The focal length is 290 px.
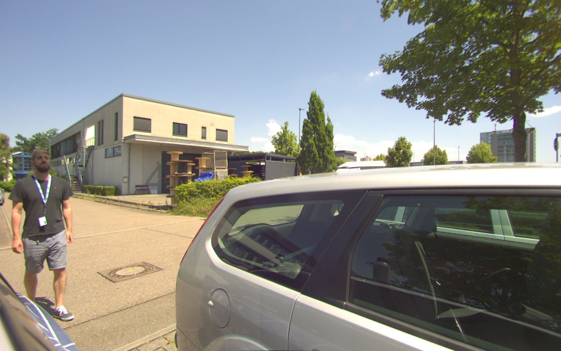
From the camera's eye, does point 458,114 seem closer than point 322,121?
Yes

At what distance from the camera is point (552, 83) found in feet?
21.7

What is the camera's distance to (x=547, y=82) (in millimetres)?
6418

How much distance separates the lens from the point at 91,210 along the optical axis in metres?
16.1

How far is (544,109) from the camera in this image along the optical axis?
9421mm

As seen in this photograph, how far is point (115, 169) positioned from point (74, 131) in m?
20.4

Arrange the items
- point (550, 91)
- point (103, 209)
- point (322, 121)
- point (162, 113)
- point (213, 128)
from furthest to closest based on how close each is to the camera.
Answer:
1. point (213, 128)
2. point (162, 113)
3. point (322, 121)
4. point (103, 209)
5. point (550, 91)

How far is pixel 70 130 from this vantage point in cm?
4444

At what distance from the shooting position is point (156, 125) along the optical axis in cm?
2892

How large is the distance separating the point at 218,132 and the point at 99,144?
13.2 meters

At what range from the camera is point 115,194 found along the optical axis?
86.5 ft

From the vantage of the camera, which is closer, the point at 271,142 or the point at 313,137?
the point at 313,137

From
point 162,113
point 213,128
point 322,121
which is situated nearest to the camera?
point 322,121

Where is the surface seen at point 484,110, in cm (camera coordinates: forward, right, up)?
(949, 677, 203)

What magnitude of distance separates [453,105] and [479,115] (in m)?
1.99

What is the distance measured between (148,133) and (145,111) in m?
2.03

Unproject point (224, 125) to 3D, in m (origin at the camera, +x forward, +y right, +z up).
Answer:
(34.54, -6.12, 5.67)

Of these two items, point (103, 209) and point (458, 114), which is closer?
point (458, 114)

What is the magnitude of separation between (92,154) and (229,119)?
53.9 feet

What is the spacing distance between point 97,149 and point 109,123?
5150 millimetres

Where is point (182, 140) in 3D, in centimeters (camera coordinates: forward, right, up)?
(3079, -988, 349)

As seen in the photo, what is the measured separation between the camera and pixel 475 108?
9.60 meters

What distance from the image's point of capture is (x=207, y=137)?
32.9m
